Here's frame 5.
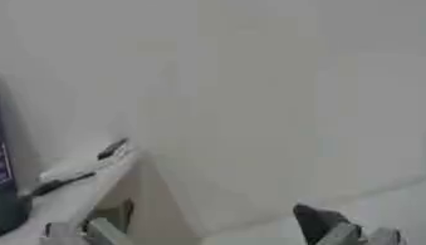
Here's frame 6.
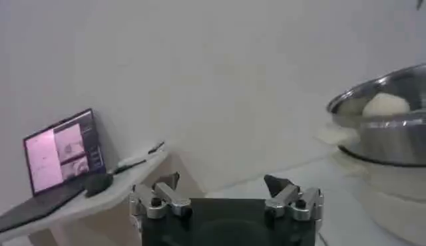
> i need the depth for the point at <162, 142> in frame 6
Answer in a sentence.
It's roughly 80.7 cm from the lens.
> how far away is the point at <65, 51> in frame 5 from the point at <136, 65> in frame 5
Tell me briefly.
approx 14.7 cm
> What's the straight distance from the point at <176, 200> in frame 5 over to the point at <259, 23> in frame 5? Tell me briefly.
Best guess: 37.2 cm.
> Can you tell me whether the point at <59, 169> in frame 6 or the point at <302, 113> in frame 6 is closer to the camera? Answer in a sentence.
That's the point at <302, 113> in frame 6.
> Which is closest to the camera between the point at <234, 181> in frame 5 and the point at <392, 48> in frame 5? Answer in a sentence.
The point at <392, 48> in frame 5 is closer.
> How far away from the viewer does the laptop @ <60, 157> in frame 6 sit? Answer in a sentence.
The depth is 85.8 cm.
